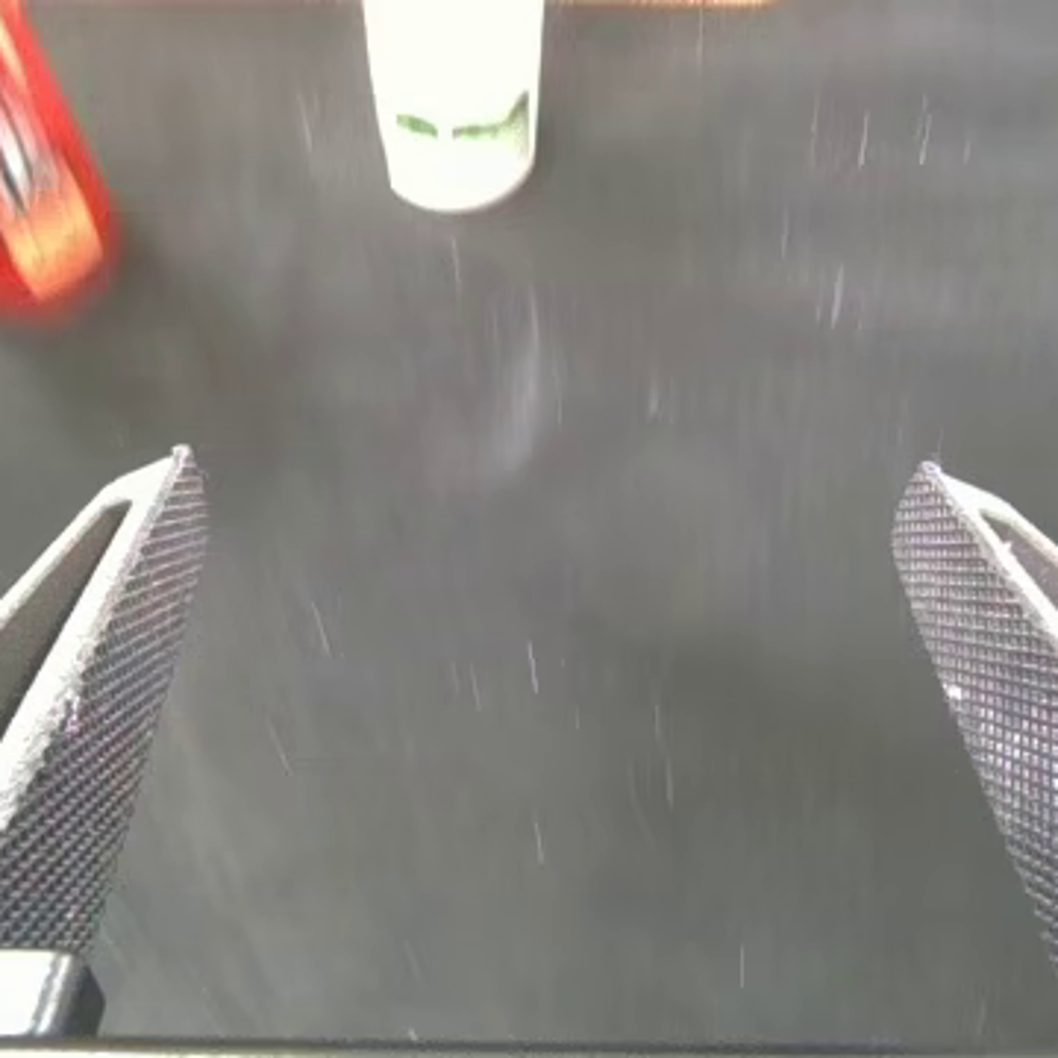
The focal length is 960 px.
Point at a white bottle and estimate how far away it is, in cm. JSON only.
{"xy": [456, 48], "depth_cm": 26.8}
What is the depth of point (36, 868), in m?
0.083
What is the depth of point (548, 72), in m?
0.346
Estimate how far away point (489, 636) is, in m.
0.244
